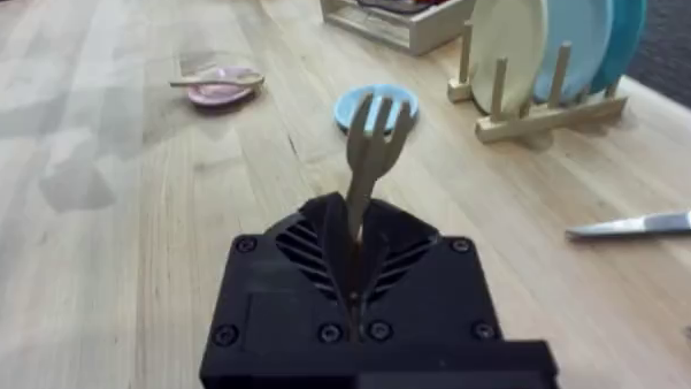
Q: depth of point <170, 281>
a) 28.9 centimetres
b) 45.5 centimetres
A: a
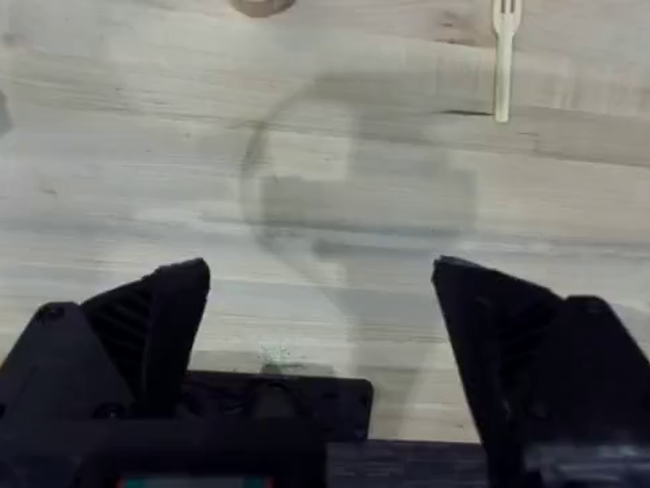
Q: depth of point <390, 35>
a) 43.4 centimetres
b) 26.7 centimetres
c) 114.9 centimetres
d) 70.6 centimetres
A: a
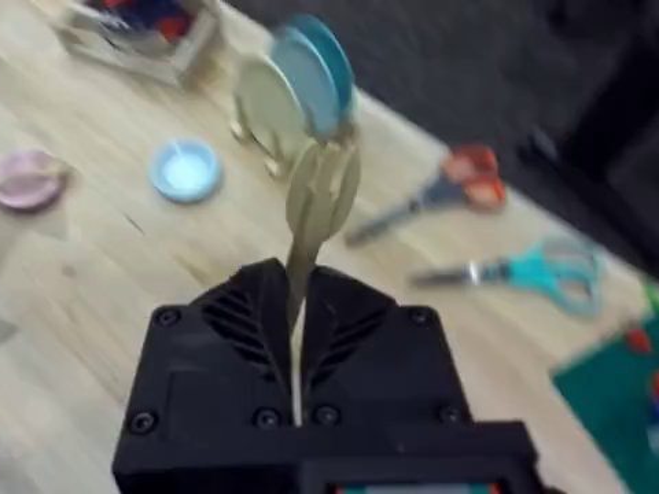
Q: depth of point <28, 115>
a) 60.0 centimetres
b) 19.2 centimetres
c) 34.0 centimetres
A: a
